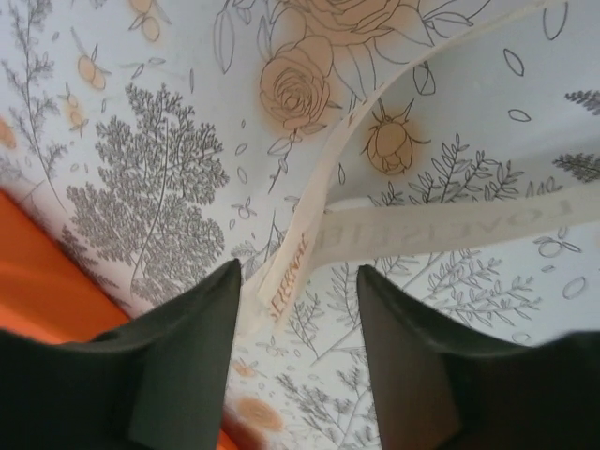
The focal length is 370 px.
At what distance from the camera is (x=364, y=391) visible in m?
0.21

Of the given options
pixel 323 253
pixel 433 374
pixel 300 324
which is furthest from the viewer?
pixel 300 324

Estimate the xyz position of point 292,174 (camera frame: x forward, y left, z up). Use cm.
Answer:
(15.0, 0.4, 2.0)

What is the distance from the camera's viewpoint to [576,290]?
130 mm

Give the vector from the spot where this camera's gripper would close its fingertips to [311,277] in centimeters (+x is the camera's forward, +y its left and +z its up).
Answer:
(2.8, -0.6, -0.7)

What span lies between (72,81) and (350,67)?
13.2 cm

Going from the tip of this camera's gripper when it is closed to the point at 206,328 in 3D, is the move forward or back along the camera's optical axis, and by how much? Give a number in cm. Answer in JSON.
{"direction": "back", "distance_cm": 5.1}

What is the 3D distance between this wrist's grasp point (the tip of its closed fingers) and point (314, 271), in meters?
0.03

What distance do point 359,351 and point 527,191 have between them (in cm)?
11.5

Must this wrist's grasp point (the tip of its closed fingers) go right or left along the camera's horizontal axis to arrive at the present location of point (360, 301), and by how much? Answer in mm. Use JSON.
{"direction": "right", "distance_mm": 24}

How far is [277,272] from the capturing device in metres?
0.18

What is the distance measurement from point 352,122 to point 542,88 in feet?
0.18

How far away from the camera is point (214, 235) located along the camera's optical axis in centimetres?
18.8

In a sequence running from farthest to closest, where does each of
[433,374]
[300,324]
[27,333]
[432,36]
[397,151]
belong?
[27,333]
[300,324]
[397,151]
[432,36]
[433,374]

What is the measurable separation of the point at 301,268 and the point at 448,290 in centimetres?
6.5

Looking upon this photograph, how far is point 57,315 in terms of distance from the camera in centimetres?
22.6

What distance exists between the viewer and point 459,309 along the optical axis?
154mm

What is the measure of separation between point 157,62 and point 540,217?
0.499ft

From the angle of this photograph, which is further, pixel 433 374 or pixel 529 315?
pixel 529 315

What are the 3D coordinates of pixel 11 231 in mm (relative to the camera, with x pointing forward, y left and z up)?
(230, 183, -5)

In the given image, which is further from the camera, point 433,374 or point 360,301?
point 360,301

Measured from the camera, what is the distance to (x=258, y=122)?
0.469ft

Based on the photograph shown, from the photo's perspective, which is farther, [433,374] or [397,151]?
[397,151]

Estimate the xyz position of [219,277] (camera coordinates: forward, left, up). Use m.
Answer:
(0.123, 0.027, -0.018)

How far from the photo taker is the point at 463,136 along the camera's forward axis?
0.385ft

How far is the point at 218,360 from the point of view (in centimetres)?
11.3

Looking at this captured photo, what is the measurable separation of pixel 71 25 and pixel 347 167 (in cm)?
12.9
